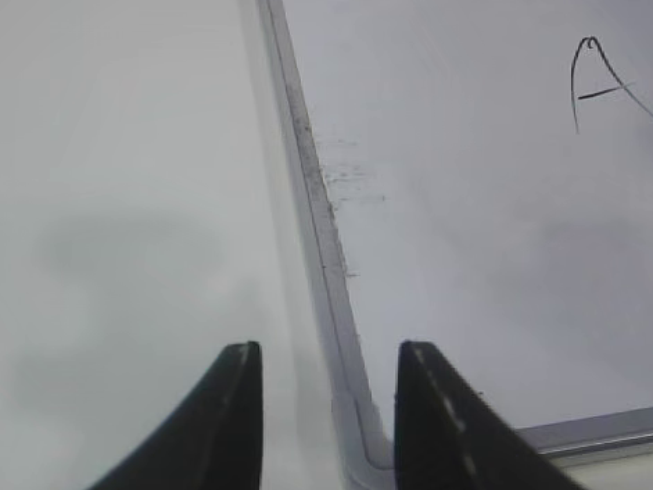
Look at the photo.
How far left or right of the fingertips is the board near 524,115? Answer in mm. Use signs: + is right.
127
camera to the board near 524,115 distance pls
Answer in mm.
432
